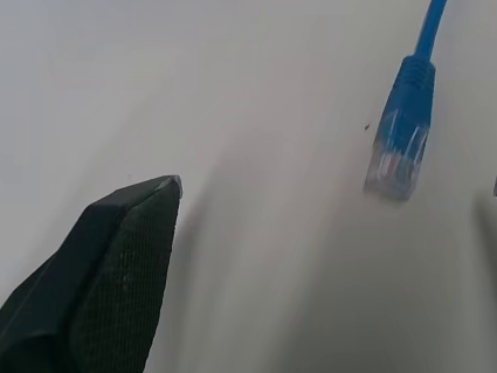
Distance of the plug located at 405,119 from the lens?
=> 11.9 centimeters
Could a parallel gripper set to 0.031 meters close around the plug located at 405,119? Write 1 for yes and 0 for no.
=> 1
